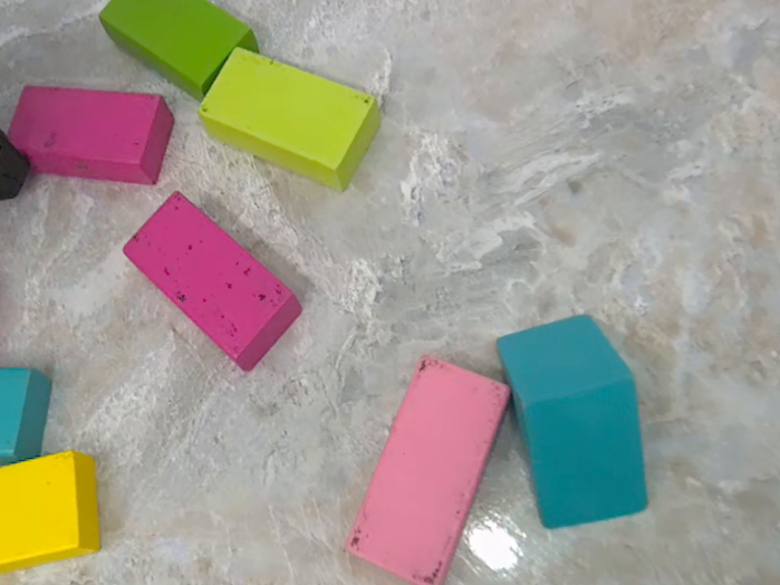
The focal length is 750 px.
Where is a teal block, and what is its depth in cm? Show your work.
Location: (575, 390)
Edge pixels: (525, 434), (637, 406)
Apparent span = √((637 − 525)² + (434 − 406)²) = 115 px
Real span ≈ 3.1 cm
Distance = focal length × real span / apparent span = 750 × 3.1 / 115 = 20.2 cm
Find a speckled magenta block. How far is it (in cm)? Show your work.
Location: (232, 296)
Edge pixels: (149, 220), (277, 340)
Apparent span = √((277 − 149)² + (340 − 220)²) = 175 px
Real span ≈ 6.3 cm
Distance = focal length × real span / apparent span = 750 × 6.3 / 175 = 27.0 cm
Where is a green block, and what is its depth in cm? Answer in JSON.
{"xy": [165, 21], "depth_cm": 29.0}
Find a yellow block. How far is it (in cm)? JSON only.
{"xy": [9, 519], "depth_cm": 24.1}
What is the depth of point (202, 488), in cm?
24.7
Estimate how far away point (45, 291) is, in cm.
28.3
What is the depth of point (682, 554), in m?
0.213
